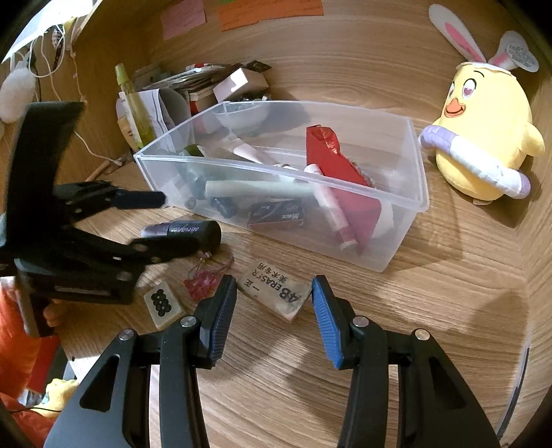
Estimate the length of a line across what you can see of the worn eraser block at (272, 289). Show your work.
Physical size ≈ 2.3 cm
Endpoints: (263, 304), (284, 271)
Apparent size = √((284 − 263)² + (304 − 271)²) = 39 px
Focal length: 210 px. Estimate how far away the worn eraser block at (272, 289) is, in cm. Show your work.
Depth = focal length × physical size ÷ apparent size = 210 × 2.3 ÷ 39 = 12.4 cm
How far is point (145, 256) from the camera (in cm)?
11.8
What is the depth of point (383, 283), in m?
0.14
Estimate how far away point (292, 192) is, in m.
0.13
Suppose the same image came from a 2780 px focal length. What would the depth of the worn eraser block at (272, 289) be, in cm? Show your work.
Depth = focal length × physical size ÷ apparent size = 2780 × 2.3 ÷ 39 = 163.9 cm
